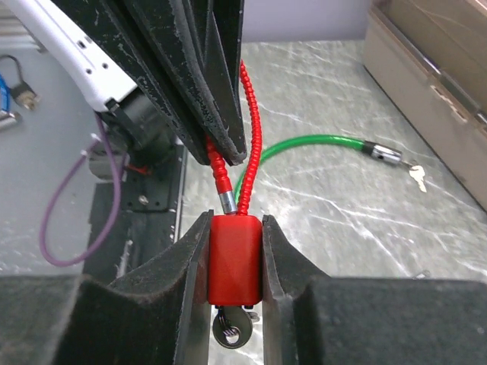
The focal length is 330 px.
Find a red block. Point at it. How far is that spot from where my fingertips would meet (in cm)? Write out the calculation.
Where the fingertips would meet: pixel (240, 222), depth ~ 14.9 cm
Red block: pixel (237, 230), depth ~ 11.7 cm
Ahead = object depth - fingertip depth = 11.7 - 14.9 = -3.2 cm
Right of the fingertips ~ 0.0 cm
Down from the fingertips ~ -0.1 cm
Total distance = sqrt(ahead**2 + right**2 + down**2) = sqrt((-3.2)**2 + 0.0**2 + (-0.1)**2) = 3.2 cm
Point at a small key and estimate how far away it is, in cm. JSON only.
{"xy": [416, 171], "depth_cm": 50.2}
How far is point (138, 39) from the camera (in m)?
0.10
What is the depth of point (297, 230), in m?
0.47
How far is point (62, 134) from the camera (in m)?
0.55
